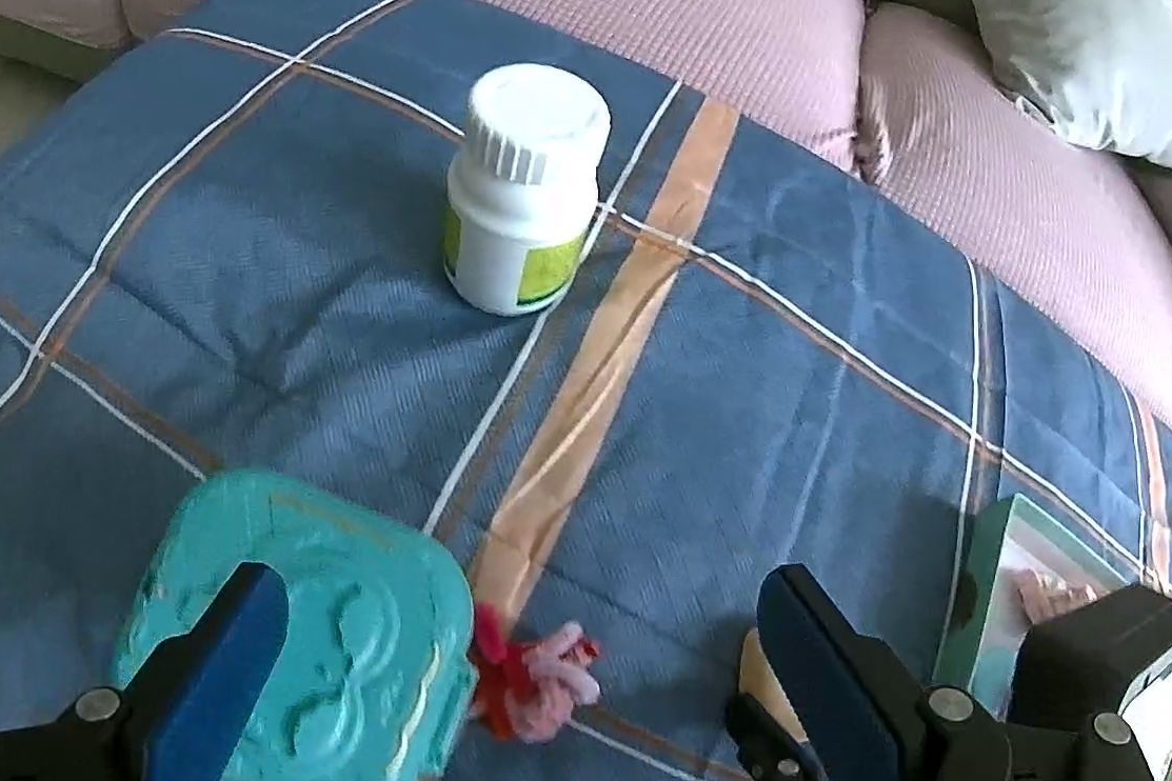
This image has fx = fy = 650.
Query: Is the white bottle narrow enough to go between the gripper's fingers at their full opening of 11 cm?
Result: Yep
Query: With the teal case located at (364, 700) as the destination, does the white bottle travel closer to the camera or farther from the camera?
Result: Closer
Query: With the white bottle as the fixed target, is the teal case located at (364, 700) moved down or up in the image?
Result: Up
